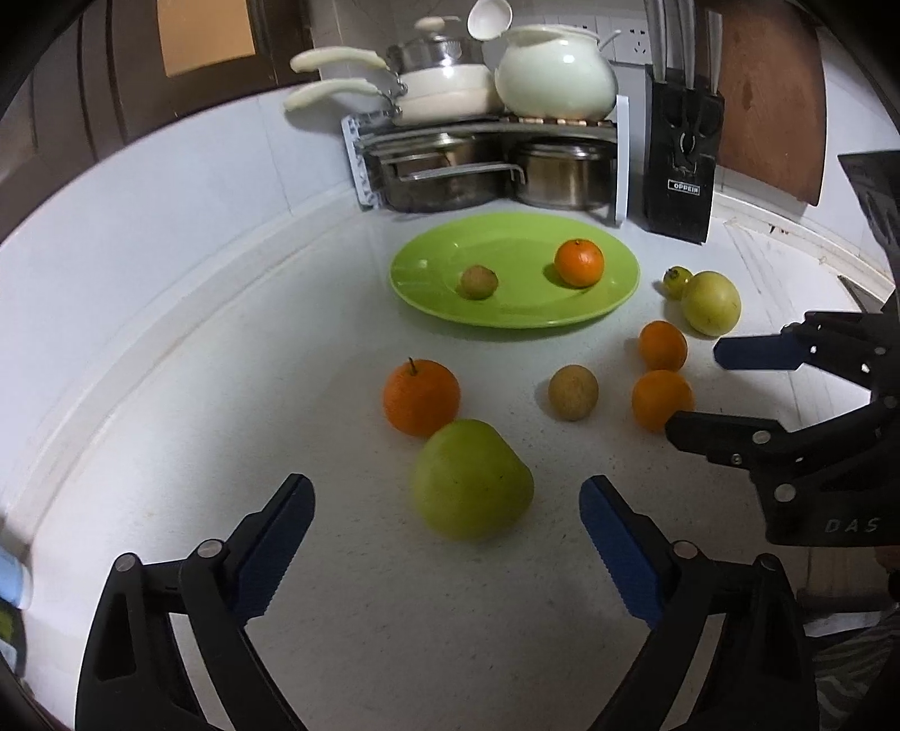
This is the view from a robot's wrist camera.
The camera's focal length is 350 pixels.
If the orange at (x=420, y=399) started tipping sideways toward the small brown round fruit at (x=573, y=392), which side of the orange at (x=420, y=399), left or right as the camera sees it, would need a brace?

right

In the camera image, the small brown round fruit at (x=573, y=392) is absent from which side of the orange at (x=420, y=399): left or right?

left

